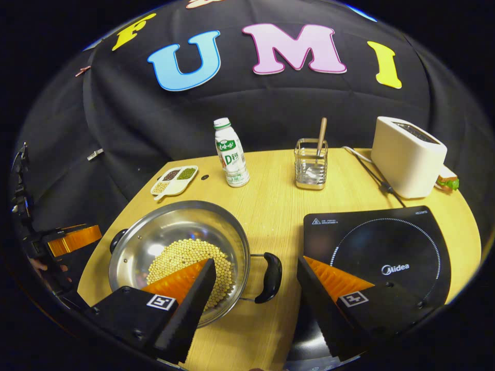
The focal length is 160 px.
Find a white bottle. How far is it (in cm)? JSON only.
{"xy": [231, 152], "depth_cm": 40.5}
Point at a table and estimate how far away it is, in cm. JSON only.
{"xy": [274, 206], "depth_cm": 39.6}
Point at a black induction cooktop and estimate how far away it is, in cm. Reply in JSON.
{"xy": [378, 252], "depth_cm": 19.6}
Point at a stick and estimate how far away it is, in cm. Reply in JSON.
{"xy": [322, 133], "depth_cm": 39.2}
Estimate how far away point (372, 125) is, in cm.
58.7
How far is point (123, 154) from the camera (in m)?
0.69
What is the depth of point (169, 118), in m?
0.63
